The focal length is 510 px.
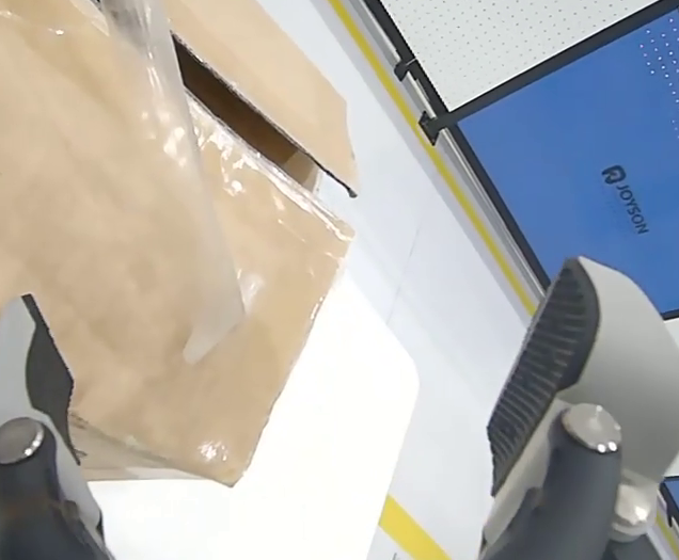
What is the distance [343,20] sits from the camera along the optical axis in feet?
6.70

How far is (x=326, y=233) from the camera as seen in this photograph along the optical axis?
222 millimetres

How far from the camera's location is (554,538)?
0.218ft

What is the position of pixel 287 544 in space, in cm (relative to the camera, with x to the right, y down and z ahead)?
(-4.0, 20.0, 39.2)

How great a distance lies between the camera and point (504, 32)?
2110mm

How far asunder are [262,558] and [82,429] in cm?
26.6

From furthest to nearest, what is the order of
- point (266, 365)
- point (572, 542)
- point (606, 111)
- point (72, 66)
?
point (606, 111) → point (266, 365) → point (72, 66) → point (572, 542)

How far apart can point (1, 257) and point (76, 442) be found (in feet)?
0.23

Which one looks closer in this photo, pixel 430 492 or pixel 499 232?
pixel 430 492

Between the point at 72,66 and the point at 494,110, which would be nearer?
the point at 72,66

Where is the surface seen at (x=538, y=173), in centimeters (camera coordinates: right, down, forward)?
(96.6, -49.3, 249.9)

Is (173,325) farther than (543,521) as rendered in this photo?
Yes

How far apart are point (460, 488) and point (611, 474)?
1.81 m

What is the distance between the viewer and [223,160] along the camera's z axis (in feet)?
0.63

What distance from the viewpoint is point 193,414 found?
0.18 m

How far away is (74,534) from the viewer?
6.7cm

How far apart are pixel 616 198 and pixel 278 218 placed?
103.28 inches

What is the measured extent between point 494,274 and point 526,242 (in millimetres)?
480

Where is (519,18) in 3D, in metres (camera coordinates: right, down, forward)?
(0.745, -1.064, 2.053)

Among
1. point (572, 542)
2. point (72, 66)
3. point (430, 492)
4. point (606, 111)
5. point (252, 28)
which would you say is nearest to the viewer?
point (572, 542)

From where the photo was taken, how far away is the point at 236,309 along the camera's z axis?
0.19m

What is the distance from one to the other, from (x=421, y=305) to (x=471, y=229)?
2.312 feet

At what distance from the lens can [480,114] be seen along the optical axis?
7.878 feet
